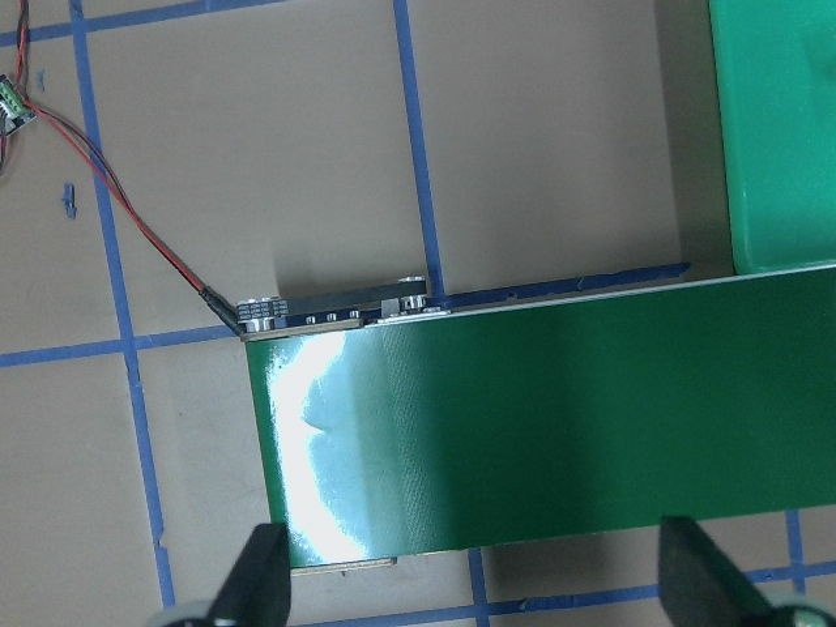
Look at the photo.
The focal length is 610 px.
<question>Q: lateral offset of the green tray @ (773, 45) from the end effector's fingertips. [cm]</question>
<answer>Best guess: 24 cm to the right.</answer>
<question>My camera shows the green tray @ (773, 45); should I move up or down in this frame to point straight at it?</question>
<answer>Shift up, then it points at the green tray @ (773, 45).</answer>
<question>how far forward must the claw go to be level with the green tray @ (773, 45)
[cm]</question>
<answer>Around 30 cm to go.</answer>
